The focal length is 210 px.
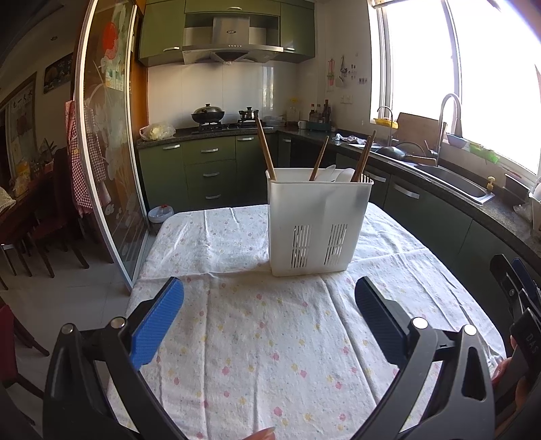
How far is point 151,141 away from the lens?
4.848 ft

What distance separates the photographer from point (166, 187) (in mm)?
1705

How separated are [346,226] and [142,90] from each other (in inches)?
89.45

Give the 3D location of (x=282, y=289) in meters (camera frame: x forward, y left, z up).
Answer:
(0.298, -0.021, -0.101)

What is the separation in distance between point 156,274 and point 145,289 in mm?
39

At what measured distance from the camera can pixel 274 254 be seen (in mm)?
300

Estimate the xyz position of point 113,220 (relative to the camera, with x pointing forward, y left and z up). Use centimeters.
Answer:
(98.9, 92.9, 0.8)

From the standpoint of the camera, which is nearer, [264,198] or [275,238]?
[275,238]

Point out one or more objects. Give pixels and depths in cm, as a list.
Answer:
- white utensil holder (319, 220): 27.4 cm
- flowered tablecloth (270, 338): 22.8 cm

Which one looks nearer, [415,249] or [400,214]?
[415,249]

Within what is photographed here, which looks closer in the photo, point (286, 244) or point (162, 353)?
point (162, 353)

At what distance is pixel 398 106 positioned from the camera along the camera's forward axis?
1.20m

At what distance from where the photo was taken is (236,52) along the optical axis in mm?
1475

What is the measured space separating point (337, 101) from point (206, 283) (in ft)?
6.57

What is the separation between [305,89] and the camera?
2016 millimetres

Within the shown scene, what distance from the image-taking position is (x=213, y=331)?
233 millimetres

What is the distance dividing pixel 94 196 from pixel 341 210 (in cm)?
106.7

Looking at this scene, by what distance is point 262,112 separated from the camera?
2177 mm
